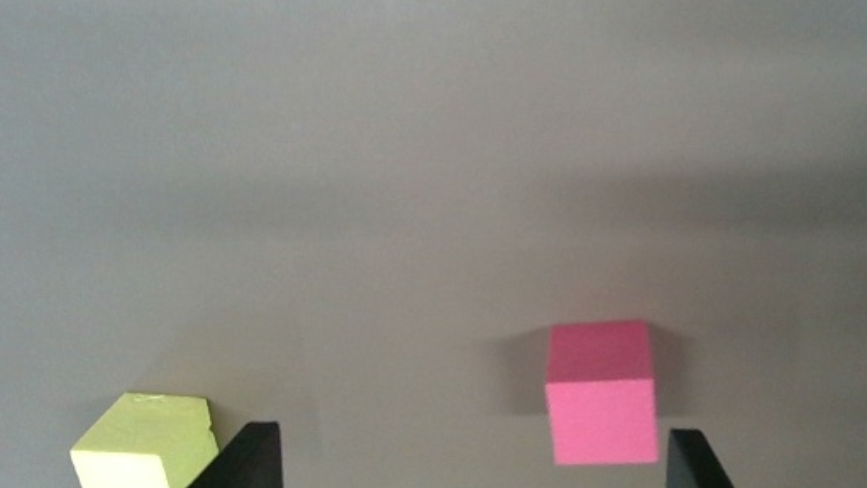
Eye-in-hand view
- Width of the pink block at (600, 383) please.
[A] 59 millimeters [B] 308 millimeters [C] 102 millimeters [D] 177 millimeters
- A
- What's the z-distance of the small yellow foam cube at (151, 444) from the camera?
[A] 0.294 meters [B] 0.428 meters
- B
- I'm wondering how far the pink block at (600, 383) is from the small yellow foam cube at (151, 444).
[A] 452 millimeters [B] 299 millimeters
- B
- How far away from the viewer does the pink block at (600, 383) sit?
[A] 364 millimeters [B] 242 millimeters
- A
